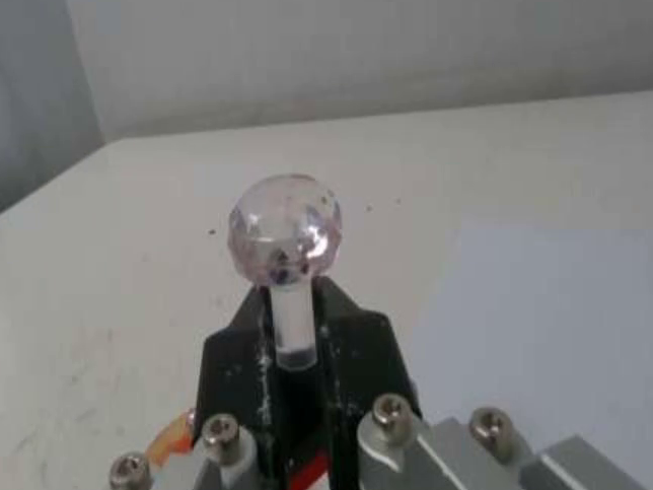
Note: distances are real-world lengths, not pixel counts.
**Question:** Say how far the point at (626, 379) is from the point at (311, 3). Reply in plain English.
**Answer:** Measured point to point, the point at (626, 379) and the point at (311, 3) are 41.8 cm apart.

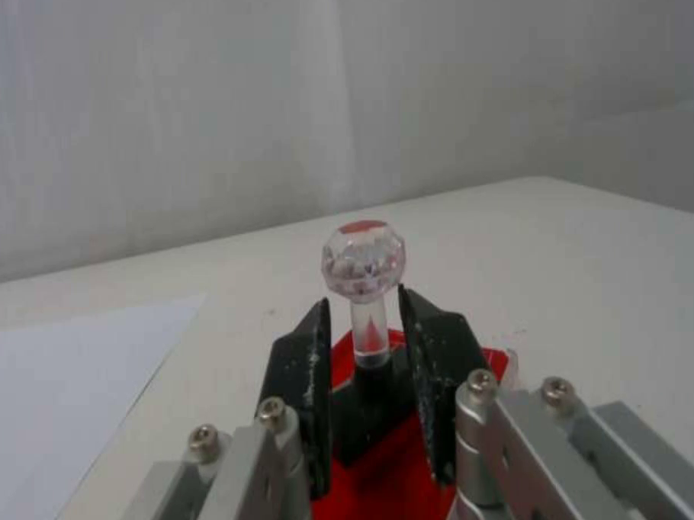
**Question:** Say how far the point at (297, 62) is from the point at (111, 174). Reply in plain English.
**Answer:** Measured point to point, the point at (297, 62) and the point at (111, 174) are 28.6 cm apart.

